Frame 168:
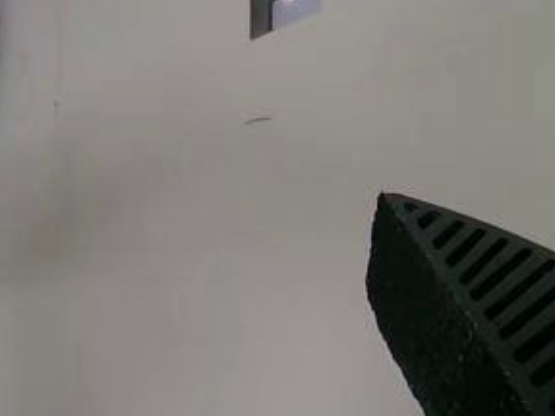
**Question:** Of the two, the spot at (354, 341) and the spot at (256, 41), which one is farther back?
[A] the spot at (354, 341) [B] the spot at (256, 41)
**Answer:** [B] the spot at (256, 41)

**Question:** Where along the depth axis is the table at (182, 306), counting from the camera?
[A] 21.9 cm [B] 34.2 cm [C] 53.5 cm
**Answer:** [C] 53.5 cm

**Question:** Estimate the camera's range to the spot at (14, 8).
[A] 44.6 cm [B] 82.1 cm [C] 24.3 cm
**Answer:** [B] 82.1 cm

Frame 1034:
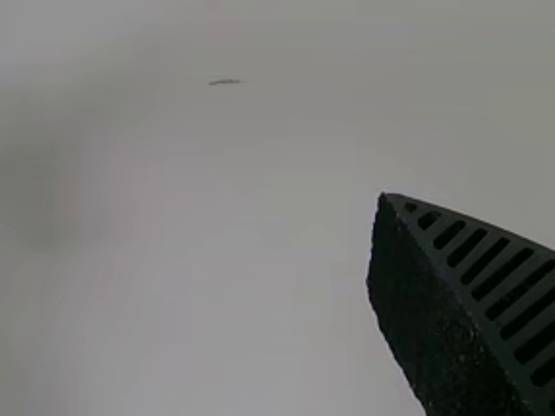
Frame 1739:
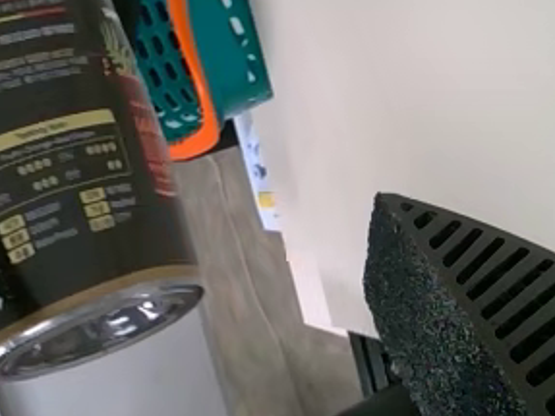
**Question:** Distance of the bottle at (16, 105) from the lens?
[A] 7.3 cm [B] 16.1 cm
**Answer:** [B] 16.1 cm

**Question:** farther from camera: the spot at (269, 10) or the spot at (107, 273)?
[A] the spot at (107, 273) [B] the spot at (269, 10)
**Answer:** [B] the spot at (269, 10)

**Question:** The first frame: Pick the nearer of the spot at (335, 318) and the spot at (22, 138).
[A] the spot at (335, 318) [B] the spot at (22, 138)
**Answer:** [A] the spot at (335, 318)

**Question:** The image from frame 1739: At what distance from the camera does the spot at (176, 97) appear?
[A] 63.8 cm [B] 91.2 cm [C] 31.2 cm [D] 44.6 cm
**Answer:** [A] 63.8 cm

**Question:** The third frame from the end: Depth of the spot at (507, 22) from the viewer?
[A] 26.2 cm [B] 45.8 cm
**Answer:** [B] 45.8 cm

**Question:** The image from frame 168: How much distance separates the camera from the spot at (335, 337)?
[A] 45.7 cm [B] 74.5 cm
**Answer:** [A] 45.7 cm

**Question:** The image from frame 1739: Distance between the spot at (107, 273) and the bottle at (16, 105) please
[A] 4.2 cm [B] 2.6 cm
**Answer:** [A] 4.2 cm

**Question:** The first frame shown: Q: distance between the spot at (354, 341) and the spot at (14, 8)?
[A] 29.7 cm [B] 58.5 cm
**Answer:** [B] 58.5 cm

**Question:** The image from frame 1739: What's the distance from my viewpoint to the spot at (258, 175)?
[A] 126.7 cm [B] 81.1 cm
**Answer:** [A] 126.7 cm

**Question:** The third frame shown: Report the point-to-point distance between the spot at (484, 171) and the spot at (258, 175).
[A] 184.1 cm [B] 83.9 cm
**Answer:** [B] 83.9 cm

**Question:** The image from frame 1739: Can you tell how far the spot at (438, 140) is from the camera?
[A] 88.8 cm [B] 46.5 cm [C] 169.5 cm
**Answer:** [B] 46.5 cm

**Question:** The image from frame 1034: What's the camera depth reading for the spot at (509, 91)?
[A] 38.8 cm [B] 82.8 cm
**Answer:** [A] 38.8 cm

